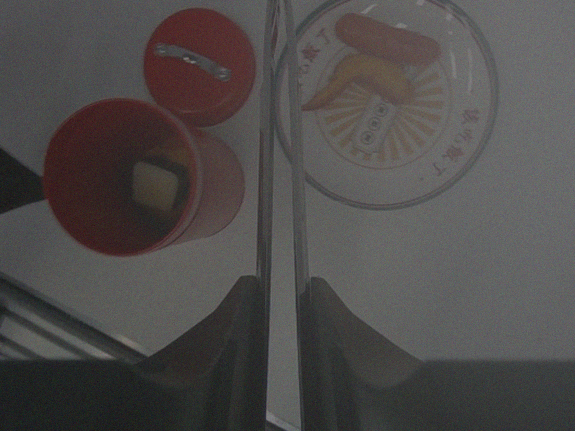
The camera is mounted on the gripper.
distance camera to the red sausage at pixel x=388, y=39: 372 millimeters
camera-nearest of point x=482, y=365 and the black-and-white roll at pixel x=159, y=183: Point x=482, y=365
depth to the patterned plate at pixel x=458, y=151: 385 millimeters
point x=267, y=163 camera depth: 400 millimeters
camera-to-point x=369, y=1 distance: 388 millimeters
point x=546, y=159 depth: 389 millimeters
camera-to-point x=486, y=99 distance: 378 millimeters
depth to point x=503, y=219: 395 millimeters
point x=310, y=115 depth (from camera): 406 millimeters
